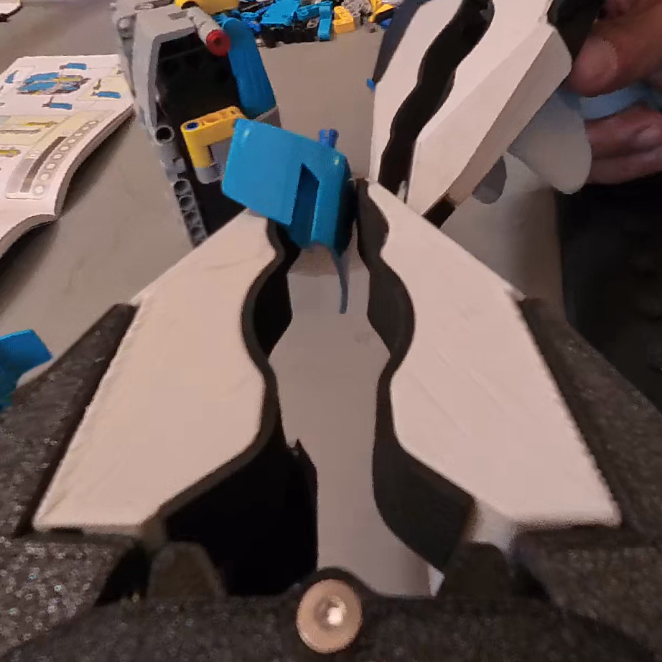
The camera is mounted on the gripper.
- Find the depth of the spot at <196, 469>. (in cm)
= 7.2
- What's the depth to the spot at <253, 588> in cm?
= 18.4
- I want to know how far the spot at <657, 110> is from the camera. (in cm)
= 20.4
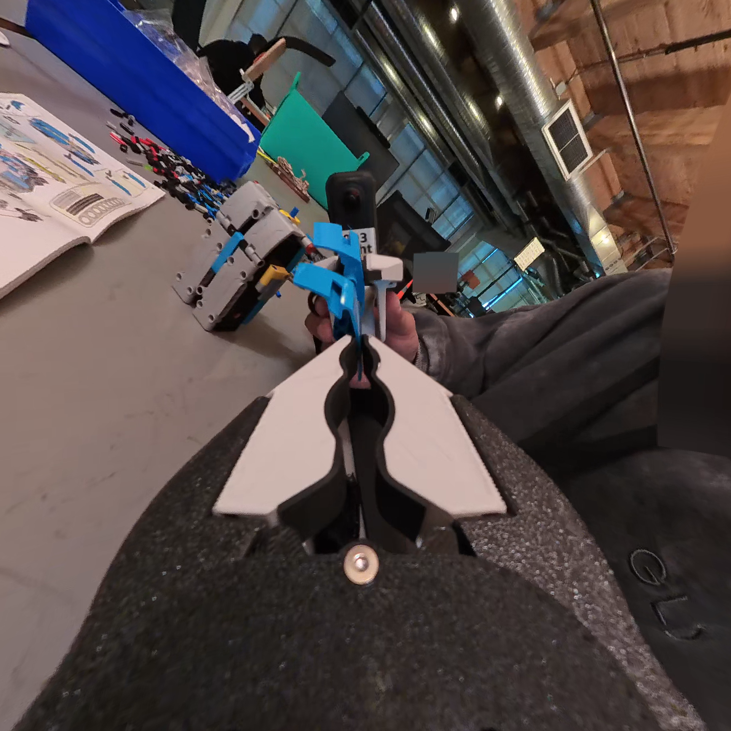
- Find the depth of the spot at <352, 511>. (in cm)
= 23.8
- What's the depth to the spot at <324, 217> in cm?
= 129.9
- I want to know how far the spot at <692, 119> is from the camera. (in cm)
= 270.0
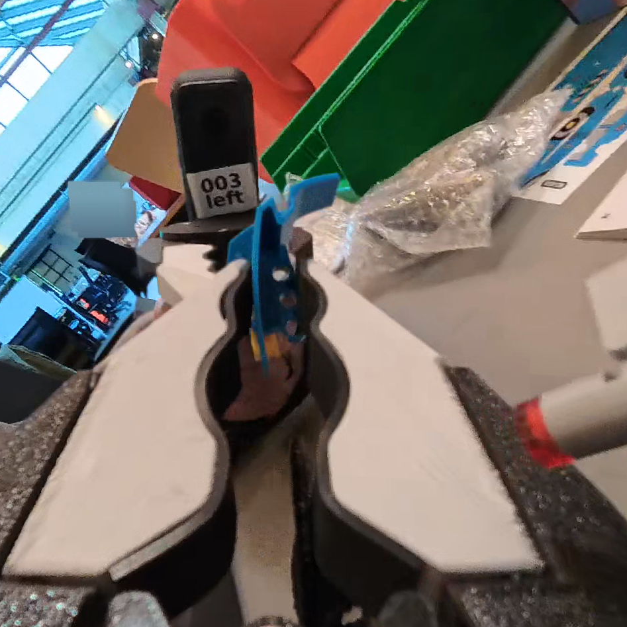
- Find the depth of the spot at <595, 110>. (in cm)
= 33.6
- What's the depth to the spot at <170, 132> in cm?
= 109.9
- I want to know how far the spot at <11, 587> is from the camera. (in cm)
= 5.9
